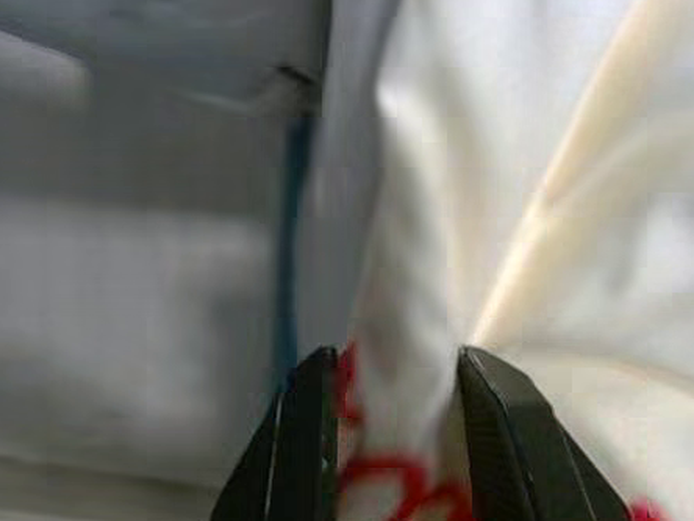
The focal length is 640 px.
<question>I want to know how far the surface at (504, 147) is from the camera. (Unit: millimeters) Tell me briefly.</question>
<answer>About 91 mm from the camera.</answer>
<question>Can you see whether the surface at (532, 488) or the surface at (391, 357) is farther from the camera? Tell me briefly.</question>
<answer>The surface at (391, 357), I'd say.</answer>
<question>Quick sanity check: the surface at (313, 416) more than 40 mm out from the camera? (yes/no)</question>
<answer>yes</answer>
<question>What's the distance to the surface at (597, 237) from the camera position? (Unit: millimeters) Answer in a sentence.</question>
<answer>The depth is 105 mm.</answer>
